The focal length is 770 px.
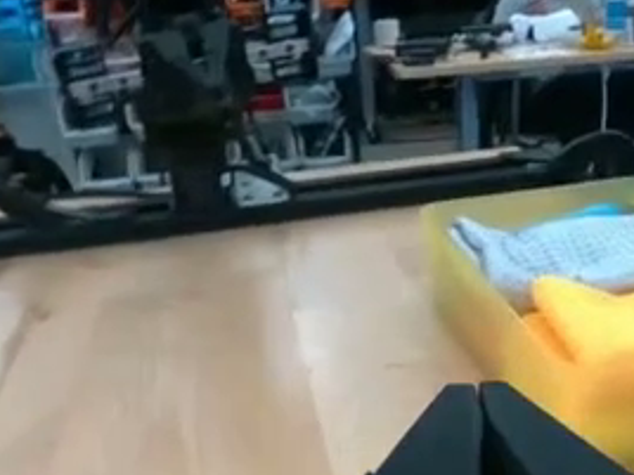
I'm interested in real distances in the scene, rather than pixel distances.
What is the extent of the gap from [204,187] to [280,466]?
1.307ft

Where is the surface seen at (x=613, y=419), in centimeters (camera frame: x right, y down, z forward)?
(13.3, 8.1, 32.7)

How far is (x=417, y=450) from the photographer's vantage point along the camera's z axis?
0.08m

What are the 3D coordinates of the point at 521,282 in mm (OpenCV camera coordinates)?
(112, 24, 410)

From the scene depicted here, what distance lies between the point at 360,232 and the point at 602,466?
2.051ft

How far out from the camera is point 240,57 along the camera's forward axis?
1.844 feet

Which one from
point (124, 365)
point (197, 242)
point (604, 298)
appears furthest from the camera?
point (197, 242)

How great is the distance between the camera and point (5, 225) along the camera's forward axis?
73.9 centimetres

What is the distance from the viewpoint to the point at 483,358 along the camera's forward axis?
443 millimetres

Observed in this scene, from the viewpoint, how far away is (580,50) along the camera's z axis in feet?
7.47

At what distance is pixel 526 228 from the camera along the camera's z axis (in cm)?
49.6

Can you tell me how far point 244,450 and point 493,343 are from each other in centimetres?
14.5

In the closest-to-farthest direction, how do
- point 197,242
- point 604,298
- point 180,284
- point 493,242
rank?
point 604,298 < point 493,242 < point 180,284 < point 197,242

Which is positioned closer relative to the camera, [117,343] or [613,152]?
[117,343]

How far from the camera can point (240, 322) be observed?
0.55 m

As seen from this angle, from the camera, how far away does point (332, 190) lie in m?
0.77

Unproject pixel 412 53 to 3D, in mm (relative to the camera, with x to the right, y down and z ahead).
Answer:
(305, -572, 2417)

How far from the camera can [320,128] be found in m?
2.39

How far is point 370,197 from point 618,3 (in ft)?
6.24

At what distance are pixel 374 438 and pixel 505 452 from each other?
12.90 inches

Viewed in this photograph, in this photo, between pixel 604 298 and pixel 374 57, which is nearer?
pixel 604 298

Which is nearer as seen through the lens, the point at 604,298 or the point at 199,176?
the point at 604,298

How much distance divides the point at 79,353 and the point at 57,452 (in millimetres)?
115
